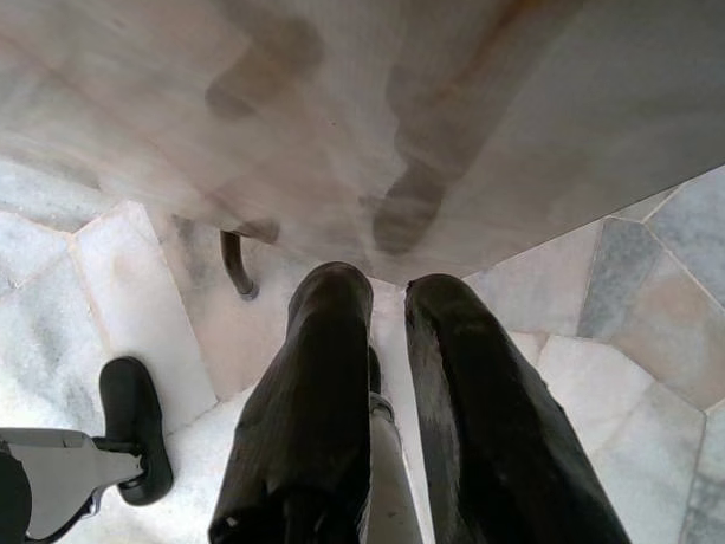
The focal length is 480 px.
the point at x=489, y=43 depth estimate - 0.074 m.
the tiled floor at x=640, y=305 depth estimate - 0.634 m.
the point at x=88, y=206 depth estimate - 0.634 m.
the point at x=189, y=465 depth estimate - 0.634 m.
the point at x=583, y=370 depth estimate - 0.641 m.
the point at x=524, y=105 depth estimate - 0.090 m.
